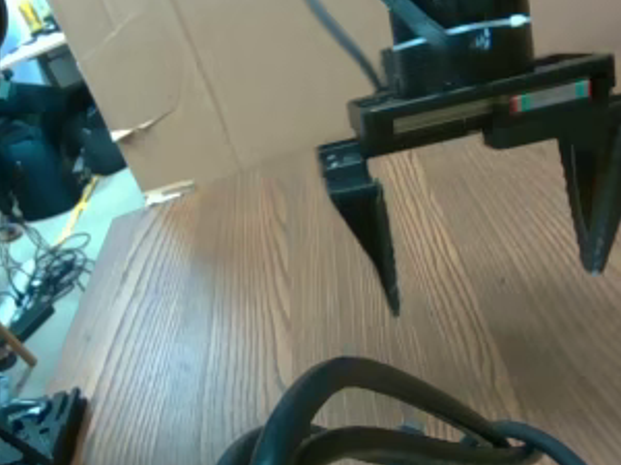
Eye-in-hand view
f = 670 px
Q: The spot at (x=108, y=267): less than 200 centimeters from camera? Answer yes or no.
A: yes
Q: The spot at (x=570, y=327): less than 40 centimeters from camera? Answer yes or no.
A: no
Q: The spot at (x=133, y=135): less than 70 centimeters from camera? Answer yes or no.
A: no
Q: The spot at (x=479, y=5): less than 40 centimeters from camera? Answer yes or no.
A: yes
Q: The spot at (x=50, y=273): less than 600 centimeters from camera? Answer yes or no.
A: yes
